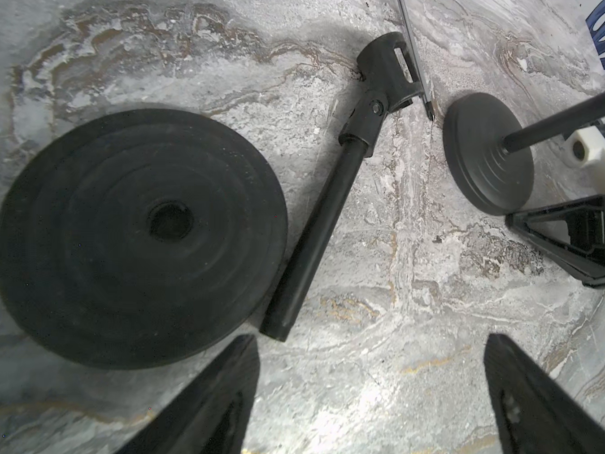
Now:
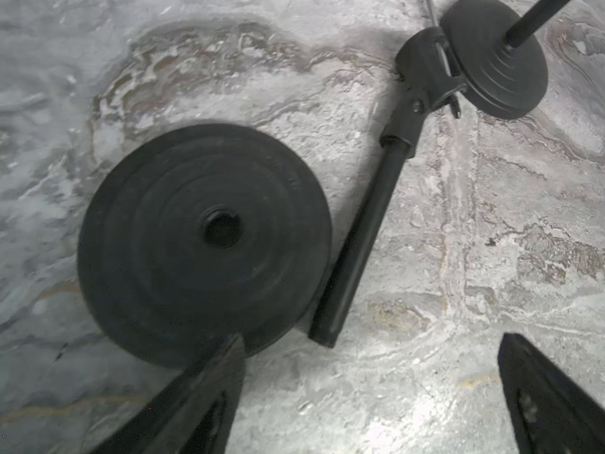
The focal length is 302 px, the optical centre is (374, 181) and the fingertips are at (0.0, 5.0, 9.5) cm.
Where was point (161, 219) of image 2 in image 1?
[101, 209]
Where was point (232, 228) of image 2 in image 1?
[181, 221]
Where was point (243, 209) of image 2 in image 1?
[195, 201]
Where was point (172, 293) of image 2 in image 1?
[111, 289]
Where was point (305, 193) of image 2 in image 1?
[261, 187]
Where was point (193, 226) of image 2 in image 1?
[138, 218]
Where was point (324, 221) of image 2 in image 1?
[281, 216]
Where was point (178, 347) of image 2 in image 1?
[117, 347]
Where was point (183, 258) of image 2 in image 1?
[124, 251]
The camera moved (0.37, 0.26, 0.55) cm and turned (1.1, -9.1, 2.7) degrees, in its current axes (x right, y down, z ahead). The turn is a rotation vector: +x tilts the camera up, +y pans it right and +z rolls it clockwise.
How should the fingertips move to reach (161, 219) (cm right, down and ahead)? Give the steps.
Match in image 1: (101, 209)
Lens distortion: small
With the camera's turn undone = (101, 209) rotated by (-1.1, 9.1, -2.7) degrees = (179, 222)
Parallax in x = 179 - 161 = 18 px
Pixels from centre = 179 - 374 = -195 px
Depth = (focal length × move right - pixels from centre × move ahead) / parallax = (302 × 0.37 - (-195) × 0.55) / 18 = (111.74 - (-107.25)) / 18 = 218.99 / 18 = 12.2 cm
Right of the camera = (x - centre x) × depth / focal length = (161 - 374) × 12.2 / 302 = -8.6 cm
Down from the camera = (y - centre y) × depth / focal length = (219 - 181) × 12.2 / 302 = 1.5 cm
Offset = (right, down, depth) - fingertips = (-8.6, 1.5, 12.2) - (0.0, 5.0, 9.5) = (-8.6, -3.5, 2.7) cm
Is that point where the fingertips would close? no
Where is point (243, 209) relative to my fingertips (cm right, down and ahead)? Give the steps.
Match in image 1: (195, 201)
Lens distortion: small
With the camera's turn undone = (195, 201) rotated by (-1.1, 9.1, -2.7) degrees = (256, 212)
Parallax in x = 256 - 243 = 13 px
Pixels from centre = 256 - 374 = -118 px
Depth = (focal length × move right - pixels from centre × move ahead) / parallax = (302 × 0.37 - (-118) × 0.55) / 13 = (111.74 - (-64.9)) / 13 = 176.64 / 13 = 13.6 cm
Right of the camera = (x - centre x) × depth / focal length = (243 - 374) × 13.6 / 302 = -5.9 cm
Down from the camera = (y - centre y) × depth / focal length = (209 - 181) × 13.6 / 302 = 1.3 cm
Offset = (right, down, depth) - fingertips = (-5.9, 1.3, 13.6) - (0.0, 5.0, 9.5) = (-5.9, -3.7, 4.1) cm
Is that point where the fingertips would close? no
